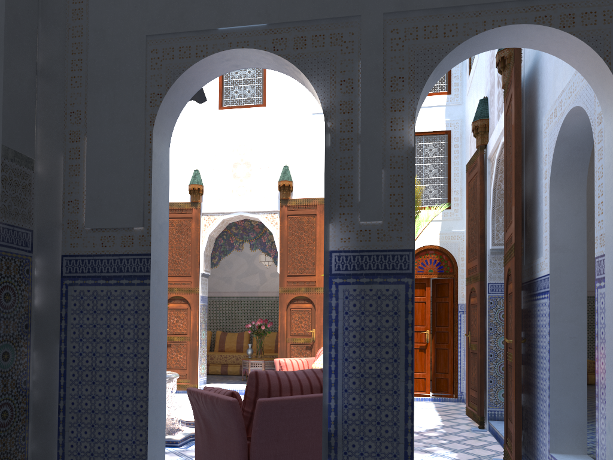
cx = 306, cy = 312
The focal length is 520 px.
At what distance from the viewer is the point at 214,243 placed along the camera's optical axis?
23.6ft

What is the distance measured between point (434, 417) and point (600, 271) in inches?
134

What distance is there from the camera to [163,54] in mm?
2118

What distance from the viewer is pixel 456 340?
6.35 meters

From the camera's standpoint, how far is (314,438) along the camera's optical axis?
2.82 meters

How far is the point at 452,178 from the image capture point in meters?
6.41

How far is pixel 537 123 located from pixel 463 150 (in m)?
3.54

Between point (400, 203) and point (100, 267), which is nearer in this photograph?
point (400, 203)

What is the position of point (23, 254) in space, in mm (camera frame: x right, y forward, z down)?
(-1157, 2141, -237)

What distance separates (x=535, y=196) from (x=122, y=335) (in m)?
2.41

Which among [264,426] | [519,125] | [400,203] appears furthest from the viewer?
[519,125]

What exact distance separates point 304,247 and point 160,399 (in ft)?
15.7

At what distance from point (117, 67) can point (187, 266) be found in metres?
4.84

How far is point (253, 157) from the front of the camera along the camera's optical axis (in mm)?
6857

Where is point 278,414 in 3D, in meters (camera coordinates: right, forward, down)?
(-0.14, 2.65, 0.51)

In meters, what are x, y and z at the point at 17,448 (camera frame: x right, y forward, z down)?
(-1.17, 2.12, 0.55)

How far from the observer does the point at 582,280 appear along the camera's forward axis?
2.71 meters

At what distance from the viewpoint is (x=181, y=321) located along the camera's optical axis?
272 inches

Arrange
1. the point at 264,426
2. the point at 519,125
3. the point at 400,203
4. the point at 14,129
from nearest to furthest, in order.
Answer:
the point at 400,203
the point at 14,129
the point at 264,426
the point at 519,125

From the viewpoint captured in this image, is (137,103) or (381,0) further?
(137,103)

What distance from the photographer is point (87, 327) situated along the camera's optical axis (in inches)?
84.4

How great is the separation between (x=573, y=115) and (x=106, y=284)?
7.40ft

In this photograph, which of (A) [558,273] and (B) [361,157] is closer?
(B) [361,157]
